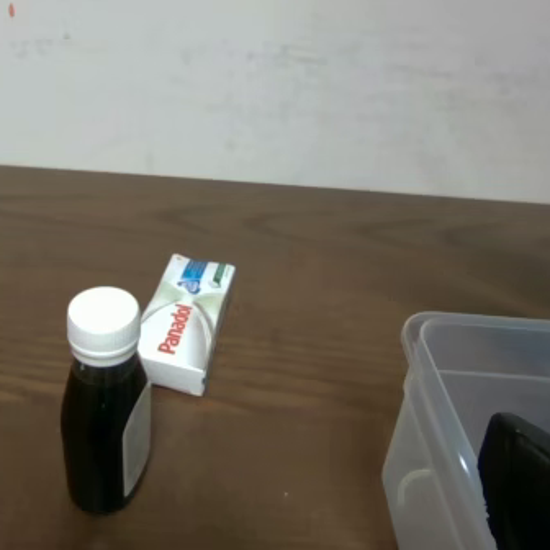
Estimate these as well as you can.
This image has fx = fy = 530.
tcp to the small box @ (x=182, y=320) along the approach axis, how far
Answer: I'd say 22.3 cm.
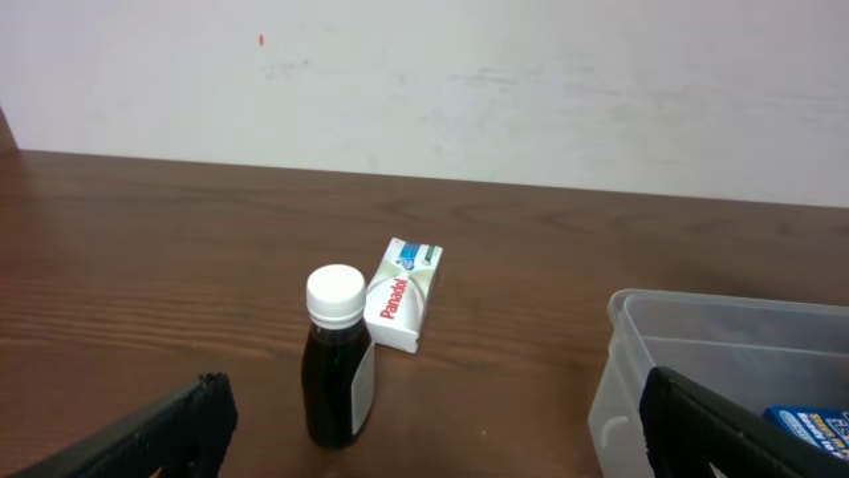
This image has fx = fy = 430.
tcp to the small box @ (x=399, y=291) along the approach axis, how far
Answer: I'd say 22.4 cm.
